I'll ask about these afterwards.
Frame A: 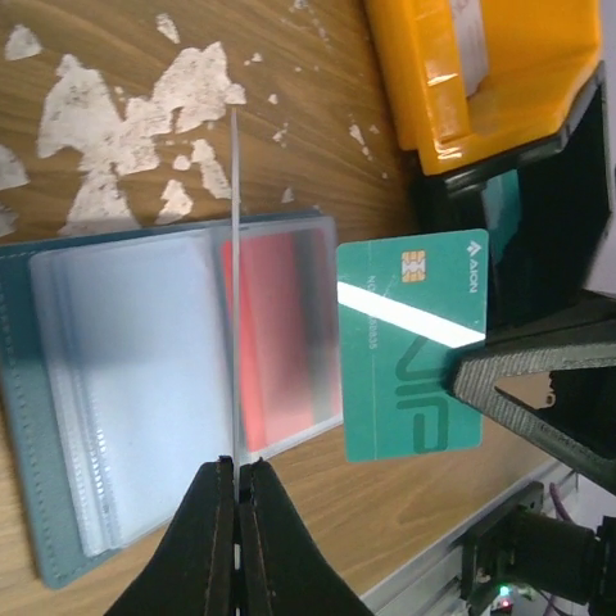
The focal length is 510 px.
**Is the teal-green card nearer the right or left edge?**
right

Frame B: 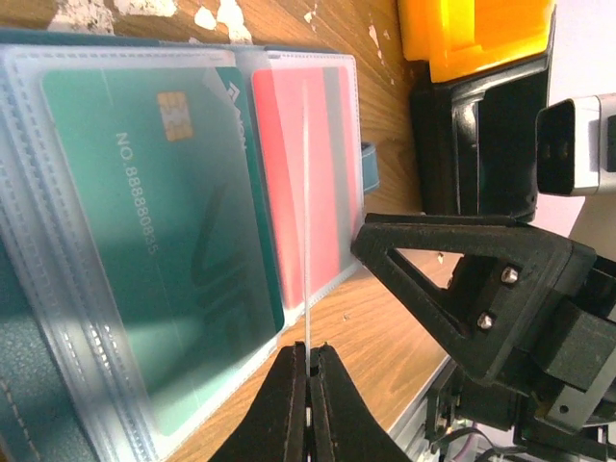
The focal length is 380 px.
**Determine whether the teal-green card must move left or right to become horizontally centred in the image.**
right

